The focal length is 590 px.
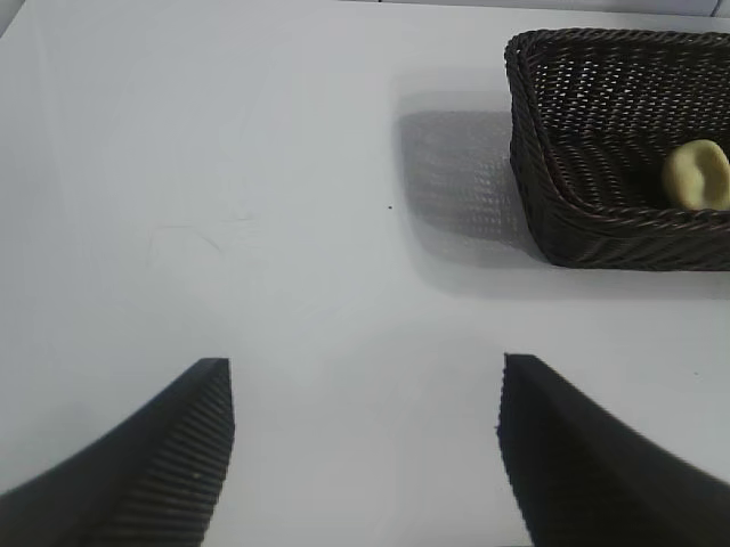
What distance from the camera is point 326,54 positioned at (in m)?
0.594

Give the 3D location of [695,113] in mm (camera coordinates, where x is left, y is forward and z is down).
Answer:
(-280, 514, -126)

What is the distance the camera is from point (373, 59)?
0.595 m

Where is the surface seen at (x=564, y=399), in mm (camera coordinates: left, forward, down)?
(-33, 100, 24)

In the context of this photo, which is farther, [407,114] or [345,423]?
[407,114]

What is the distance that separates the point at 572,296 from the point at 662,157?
176 millimetres

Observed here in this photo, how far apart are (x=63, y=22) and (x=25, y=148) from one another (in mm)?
185

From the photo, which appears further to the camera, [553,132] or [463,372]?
[553,132]

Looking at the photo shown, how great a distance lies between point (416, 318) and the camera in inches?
16.17

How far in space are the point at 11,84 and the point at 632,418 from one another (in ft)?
1.879

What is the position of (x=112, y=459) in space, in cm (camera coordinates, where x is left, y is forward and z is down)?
(3.5, 7.9, 2.7)

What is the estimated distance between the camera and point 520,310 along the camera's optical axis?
42.1 cm

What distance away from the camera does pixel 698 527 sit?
0.064 metres

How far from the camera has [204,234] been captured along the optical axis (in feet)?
1.452

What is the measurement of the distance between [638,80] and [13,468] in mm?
519

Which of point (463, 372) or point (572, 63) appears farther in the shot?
point (572, 63)

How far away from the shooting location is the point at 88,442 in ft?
1.124

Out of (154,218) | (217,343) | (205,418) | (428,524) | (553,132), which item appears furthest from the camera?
(553,132)

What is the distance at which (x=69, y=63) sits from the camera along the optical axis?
556mm

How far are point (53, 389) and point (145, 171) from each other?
191 millimetres

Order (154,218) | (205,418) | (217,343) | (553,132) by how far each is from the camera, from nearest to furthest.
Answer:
1. (205,418)
2. (217,343)
3. (154,218)
4. (553,132)

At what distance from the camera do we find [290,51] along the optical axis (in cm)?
59.2

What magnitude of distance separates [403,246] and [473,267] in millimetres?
55
